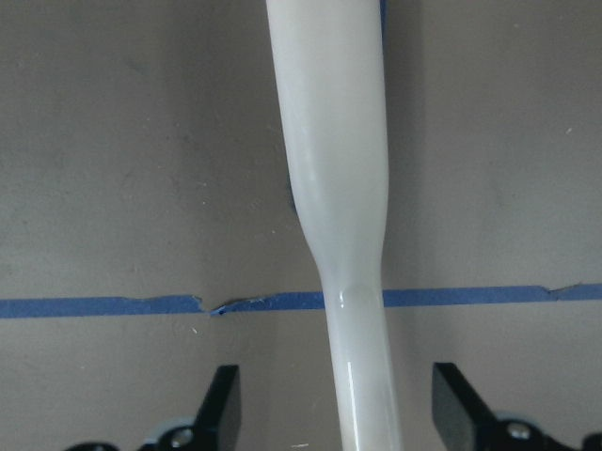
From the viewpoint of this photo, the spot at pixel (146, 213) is 21 centimeters away.
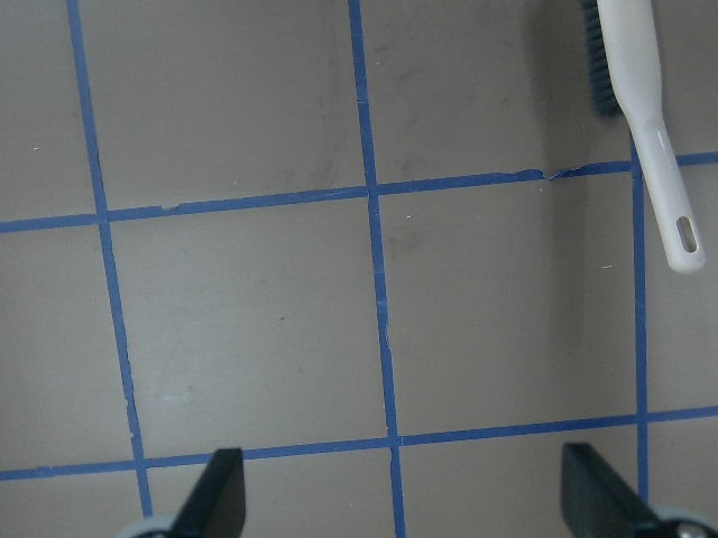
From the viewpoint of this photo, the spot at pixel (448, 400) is 49 centimeters away.
